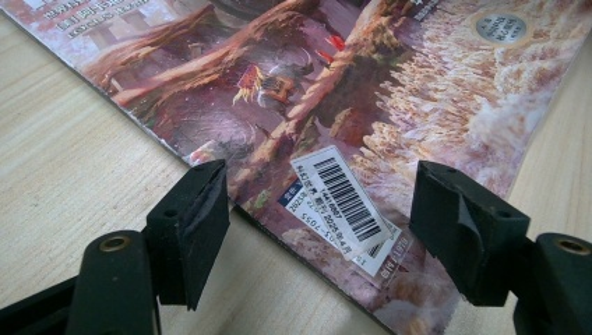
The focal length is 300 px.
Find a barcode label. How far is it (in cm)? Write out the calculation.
Pixel: (358, 229)
Edges: (309, 155), (369, 247)
Span in pixels = √((369 − 309)² + (247 − 155)²) = 110 px
Real span ≈ 4.1 cm
Distance from the camera = focal length × real span / span in pixels = 300 × 4.1 / 110 = 11.2 cm
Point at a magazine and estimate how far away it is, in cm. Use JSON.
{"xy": [321, 91], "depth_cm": 13.3}
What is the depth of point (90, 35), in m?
0.135
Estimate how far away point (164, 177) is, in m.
0.113
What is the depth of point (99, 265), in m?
0.055
